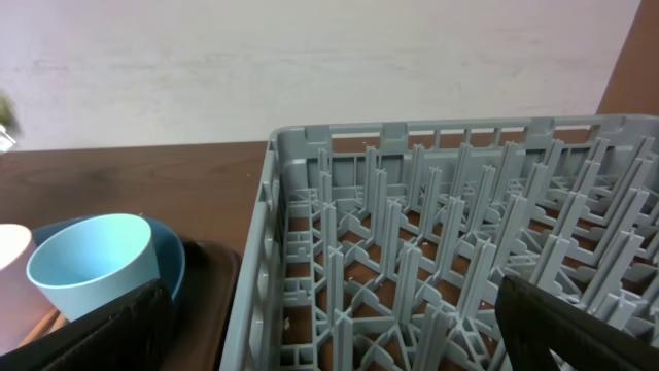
Input: Tell me: right or left, which direction moves the gripper away from the light blue cup?
Output: right
Input: Is the gripper located right or left of the blue plate located at x=170, y=253 in the camera view?
Output: right
